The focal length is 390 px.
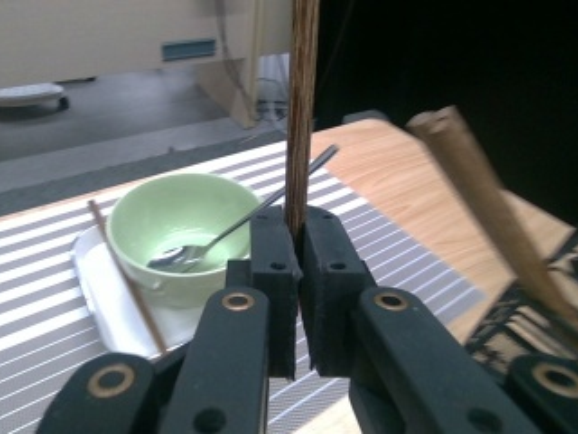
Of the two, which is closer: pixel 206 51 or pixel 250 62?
pixel 206 51

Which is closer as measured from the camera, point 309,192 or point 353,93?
point 309,192

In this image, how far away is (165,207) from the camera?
339 millimetres

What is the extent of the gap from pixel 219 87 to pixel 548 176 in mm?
1367

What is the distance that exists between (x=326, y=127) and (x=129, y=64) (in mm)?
758

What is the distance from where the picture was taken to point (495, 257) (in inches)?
16.25

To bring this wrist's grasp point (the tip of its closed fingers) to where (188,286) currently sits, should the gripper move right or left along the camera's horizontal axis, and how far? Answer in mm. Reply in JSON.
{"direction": "left", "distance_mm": 68}

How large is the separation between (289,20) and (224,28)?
0.29 metres

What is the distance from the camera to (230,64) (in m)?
1.60

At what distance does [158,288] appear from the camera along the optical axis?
269 mm

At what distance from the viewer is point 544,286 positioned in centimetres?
18.6

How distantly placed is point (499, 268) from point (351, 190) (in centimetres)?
16.9

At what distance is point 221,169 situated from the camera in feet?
1.54

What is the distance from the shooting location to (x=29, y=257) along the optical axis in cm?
32.7

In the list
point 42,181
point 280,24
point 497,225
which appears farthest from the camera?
point 280,24

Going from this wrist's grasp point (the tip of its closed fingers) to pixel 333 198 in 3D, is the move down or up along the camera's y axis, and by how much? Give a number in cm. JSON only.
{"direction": "up", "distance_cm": 2.9}

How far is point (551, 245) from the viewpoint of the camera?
441 mm

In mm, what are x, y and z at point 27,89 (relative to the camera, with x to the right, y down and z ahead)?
(-1129, -552, 1587)

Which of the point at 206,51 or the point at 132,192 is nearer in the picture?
the point at 132,192

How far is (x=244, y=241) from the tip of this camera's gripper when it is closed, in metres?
0.22

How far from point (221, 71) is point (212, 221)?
1566 millimetres

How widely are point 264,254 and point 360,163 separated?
0.45 m

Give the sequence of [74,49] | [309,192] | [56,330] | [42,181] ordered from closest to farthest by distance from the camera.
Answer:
[56,330] < [309,192] < [74,49] < [42,181]

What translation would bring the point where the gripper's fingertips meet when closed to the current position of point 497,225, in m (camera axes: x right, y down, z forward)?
(0.086, -0.004, 0.055)

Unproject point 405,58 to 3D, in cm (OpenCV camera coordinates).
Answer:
(36.6, -50.3, 128.3)

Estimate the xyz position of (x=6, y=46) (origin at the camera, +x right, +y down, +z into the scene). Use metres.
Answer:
(-0.841, -0.509, 1.083)

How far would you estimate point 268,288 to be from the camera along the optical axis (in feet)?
0.26
